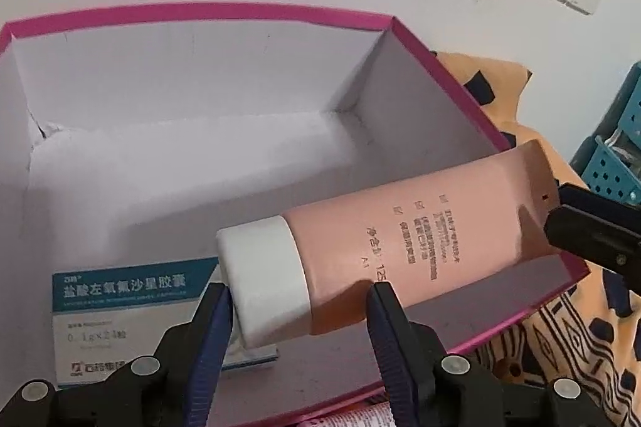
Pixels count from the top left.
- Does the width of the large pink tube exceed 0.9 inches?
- yes
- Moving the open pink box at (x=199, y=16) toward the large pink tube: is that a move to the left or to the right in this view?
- right
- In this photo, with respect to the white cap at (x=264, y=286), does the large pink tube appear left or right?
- right
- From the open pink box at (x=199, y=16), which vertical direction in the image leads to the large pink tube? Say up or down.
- down
